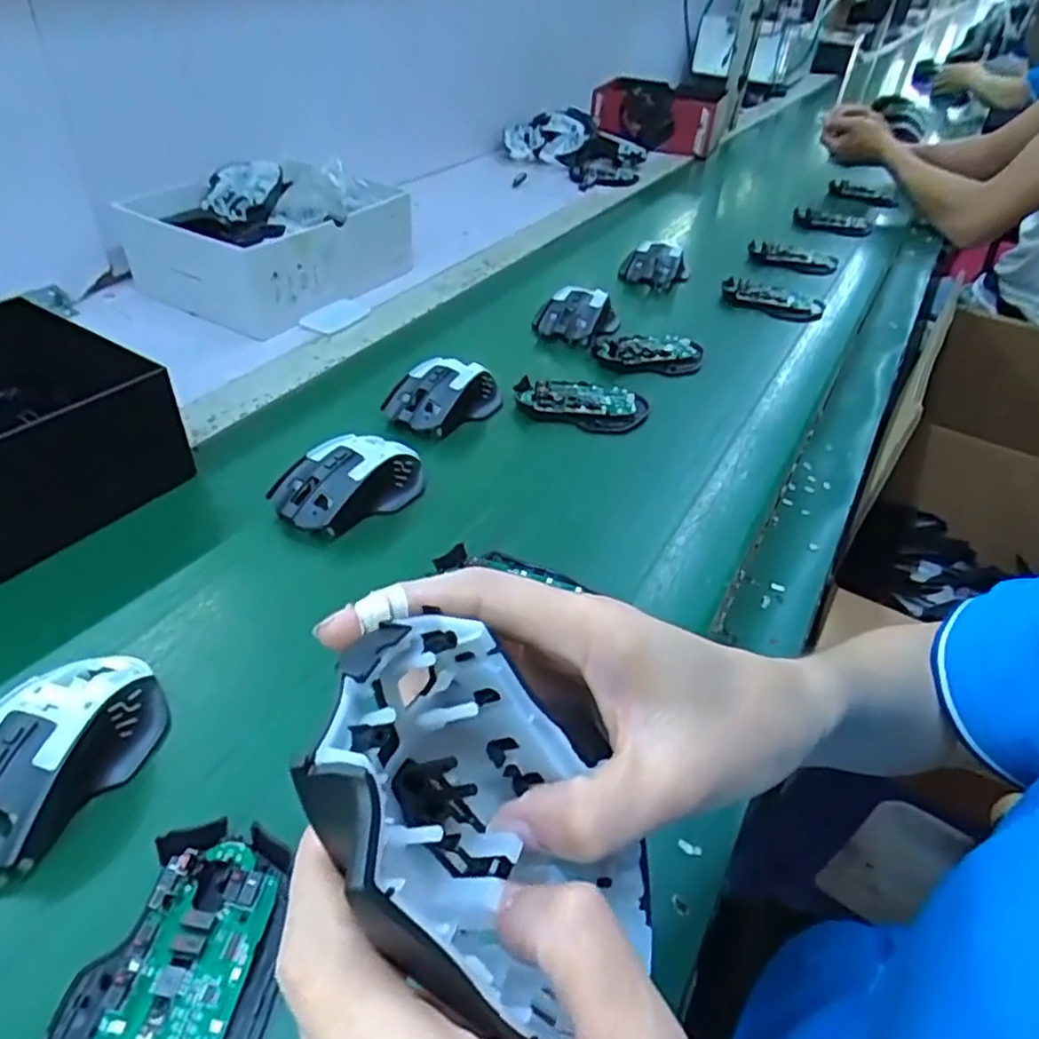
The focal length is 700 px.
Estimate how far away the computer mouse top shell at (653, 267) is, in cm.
84.2
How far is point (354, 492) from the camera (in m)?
0.480
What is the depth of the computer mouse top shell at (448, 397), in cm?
59.6
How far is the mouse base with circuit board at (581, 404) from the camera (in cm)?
61.6
